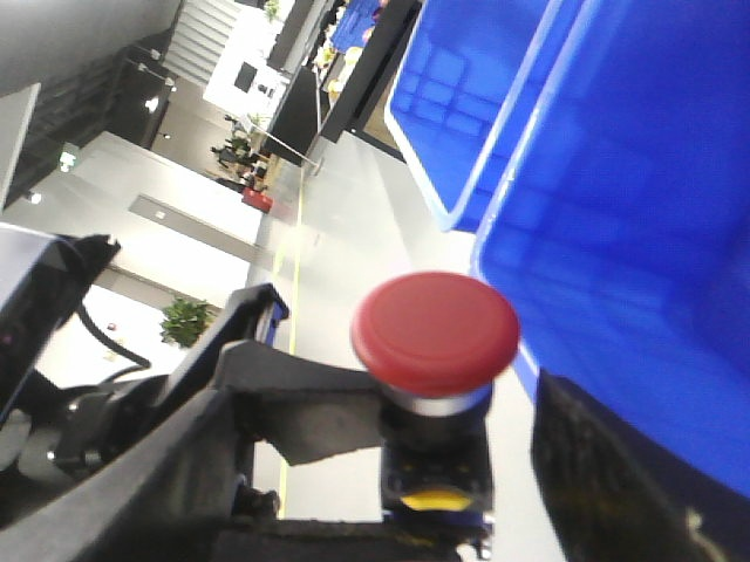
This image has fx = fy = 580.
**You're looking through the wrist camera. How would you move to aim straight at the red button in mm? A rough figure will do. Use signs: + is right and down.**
(11, -12)

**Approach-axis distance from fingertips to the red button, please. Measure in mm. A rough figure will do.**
17

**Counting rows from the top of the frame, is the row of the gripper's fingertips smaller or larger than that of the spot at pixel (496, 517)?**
smaller

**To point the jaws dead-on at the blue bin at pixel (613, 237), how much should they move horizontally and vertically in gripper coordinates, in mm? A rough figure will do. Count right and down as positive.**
(148, 39)

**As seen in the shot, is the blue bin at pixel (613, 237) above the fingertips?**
yes

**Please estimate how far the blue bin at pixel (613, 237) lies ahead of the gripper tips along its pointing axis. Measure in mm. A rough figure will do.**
253

